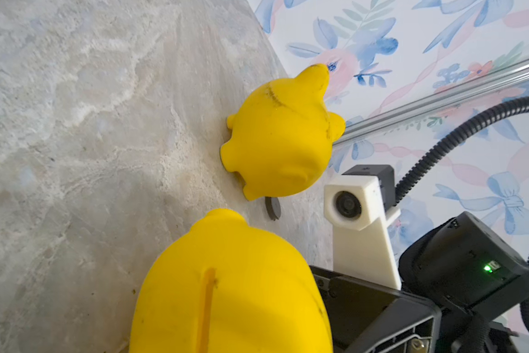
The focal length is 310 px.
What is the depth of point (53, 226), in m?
0.142
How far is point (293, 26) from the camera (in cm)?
60.5
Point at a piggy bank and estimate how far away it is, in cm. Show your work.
Position in the image: (284, 128)
Opposite edges: (263, 85), (303, 190)
Apparent size = √((303 - 263)² + (190 - 85)²) = 112 px
Real size ≈ 10.2 cm
Distance from the camera = focal length × real size / apparent size = 310 × 10.2 / 112 = 28.2 cm
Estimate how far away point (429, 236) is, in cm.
27.2
